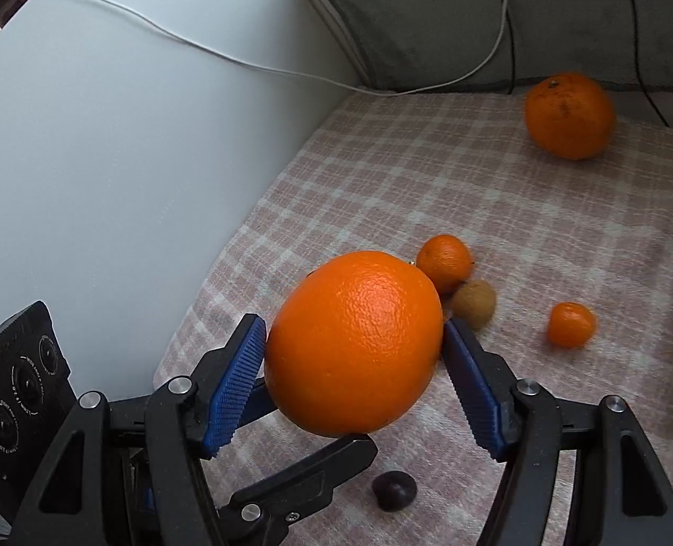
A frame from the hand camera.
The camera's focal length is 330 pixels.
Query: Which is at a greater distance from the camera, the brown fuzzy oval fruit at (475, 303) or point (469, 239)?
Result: Point (469, 239)
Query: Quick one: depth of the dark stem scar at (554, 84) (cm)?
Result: About 16.3 centimeters
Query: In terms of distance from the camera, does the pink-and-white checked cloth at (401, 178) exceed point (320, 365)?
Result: Yes
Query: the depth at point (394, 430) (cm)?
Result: About 17.8 centimeters
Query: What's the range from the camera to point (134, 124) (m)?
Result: About 0.265 meters
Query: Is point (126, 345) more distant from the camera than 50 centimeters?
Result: No
